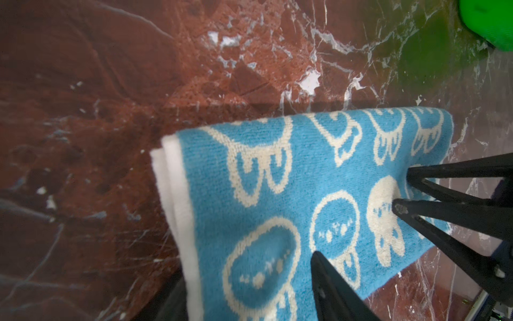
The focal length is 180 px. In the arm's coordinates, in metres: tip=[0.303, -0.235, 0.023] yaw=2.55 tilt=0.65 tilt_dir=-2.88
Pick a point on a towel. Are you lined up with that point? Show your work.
Towel: pixel (273, 190)
Spot straight below the gripper: (254, 264)
Error right in the image ≈ 0.008 m
Error up in the image ≈ 0.037 m
Image right, in the arm's axes = (cos(yaw), sin(yaw)) = (cos(2.55), sin(2.55)) = (-0.830, 0.558)
Image up, in the arm's axes = (-sin(yaw), cos(yaw)) = (-0.558, -0.830)
Move = error right × image right + error up × image up = 0.008 × (-0.830, 0.558) + 0.037 × (-0.558, -0.830) = (-0.027, -0.026) m
New position = tip + move = (0.303, -0.235) + (-0.027, -0.026) = (0.276, -0.261) m
Length of the move = √((-0.027)² + (-0.026)²) = 0.037 m
Lined up (within 0.02 m)? 0.037 ≥ 0.02, so no
